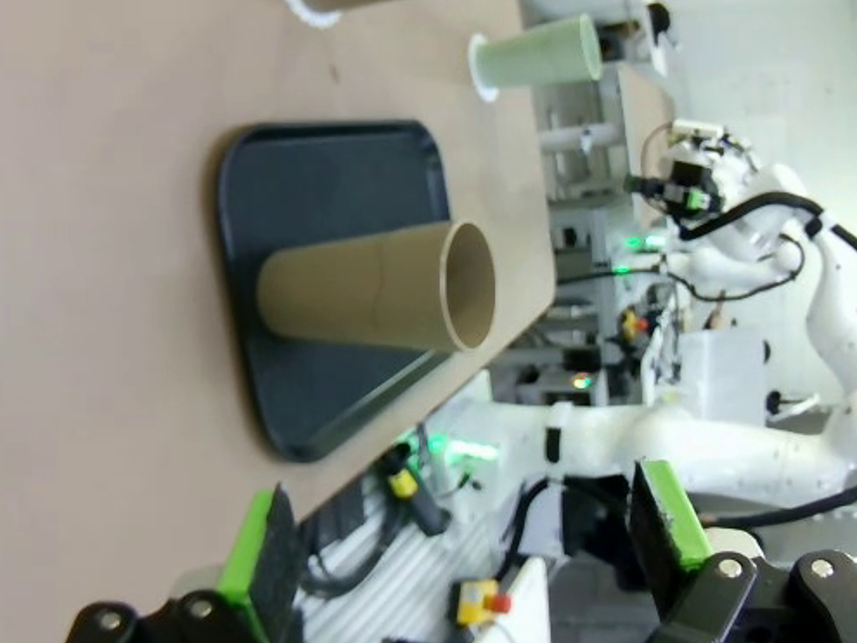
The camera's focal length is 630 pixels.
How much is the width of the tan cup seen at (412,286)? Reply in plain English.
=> Around 7.0cm, I'd say.
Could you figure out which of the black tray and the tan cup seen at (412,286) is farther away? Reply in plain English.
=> The black tray, by depth.
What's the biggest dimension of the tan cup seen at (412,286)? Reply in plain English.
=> I make the tan cup seen at (412,286) about 16.7cm.
